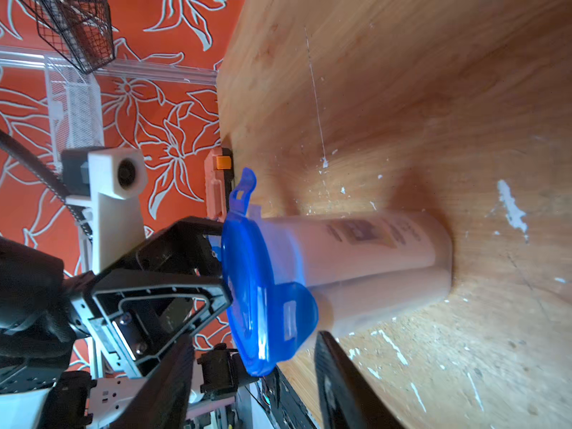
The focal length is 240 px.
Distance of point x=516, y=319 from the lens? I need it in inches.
approximately 6.1 in
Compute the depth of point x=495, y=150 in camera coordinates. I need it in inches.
approximately 6.2 in
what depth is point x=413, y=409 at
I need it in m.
approximately 0.220 m
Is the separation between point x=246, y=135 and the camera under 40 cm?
no
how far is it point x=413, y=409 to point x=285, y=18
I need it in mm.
approximately 459 mm
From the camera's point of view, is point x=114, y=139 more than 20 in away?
yes
